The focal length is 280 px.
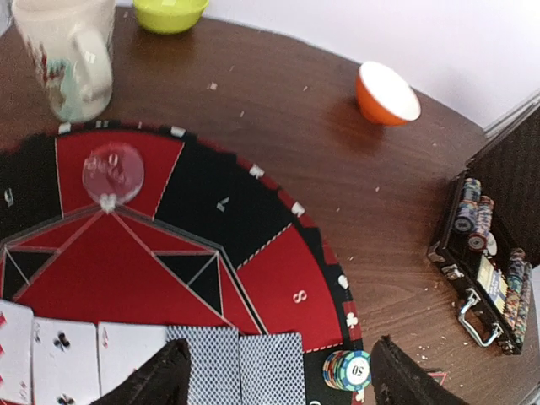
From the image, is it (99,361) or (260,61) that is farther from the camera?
(260,61)

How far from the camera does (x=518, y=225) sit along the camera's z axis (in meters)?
0.429

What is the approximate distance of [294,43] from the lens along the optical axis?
1.418ft

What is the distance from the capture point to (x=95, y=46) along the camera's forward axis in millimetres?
148

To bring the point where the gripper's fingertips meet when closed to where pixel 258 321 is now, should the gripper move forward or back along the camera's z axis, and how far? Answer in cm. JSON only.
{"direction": "forward", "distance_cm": 14.6}

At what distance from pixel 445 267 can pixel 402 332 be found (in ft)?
0.385

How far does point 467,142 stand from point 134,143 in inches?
26.50

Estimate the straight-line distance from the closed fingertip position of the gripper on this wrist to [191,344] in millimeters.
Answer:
149

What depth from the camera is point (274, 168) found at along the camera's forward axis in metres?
0.312

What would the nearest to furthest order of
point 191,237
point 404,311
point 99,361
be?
point 99,361 < point 191,237 < point 404,311

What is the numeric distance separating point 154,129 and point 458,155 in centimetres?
56.4

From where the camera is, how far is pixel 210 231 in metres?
0.255

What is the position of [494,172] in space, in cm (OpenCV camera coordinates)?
(39.7, -7.1, 41.7)

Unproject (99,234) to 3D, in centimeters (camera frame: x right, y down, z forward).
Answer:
(-15.6, 2.1, 21.4)

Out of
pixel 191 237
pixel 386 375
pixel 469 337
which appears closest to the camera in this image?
pixel 386 375

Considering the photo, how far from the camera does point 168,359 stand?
7.6 cm

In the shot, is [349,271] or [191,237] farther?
[349,271]

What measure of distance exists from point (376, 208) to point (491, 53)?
0.492m

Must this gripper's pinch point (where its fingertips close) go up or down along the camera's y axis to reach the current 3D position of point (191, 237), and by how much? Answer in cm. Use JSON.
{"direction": "up", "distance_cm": 2.8}

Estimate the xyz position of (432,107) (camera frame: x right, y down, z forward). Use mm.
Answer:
(346, -232, 545)

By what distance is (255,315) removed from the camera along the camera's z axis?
241mm

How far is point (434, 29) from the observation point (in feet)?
1.347

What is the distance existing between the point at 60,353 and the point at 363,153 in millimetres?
415

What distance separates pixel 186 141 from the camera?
0.280m

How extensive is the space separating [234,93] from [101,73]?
0.637ft

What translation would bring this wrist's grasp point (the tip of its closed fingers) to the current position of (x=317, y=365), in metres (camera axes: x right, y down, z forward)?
(0.037, 0.095, 0.148)

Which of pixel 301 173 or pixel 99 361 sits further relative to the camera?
pixel 301 173
